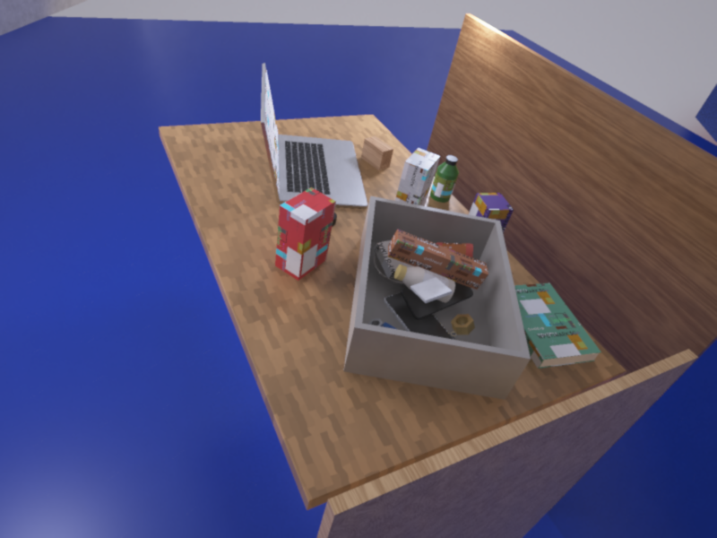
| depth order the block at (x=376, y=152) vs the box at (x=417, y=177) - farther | The block. |
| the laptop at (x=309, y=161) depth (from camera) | 1.40 metres. |
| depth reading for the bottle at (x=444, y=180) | 1.34 metres. |
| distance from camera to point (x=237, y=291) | 1.01 metres. |
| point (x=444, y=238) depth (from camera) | 1.17 metres. |
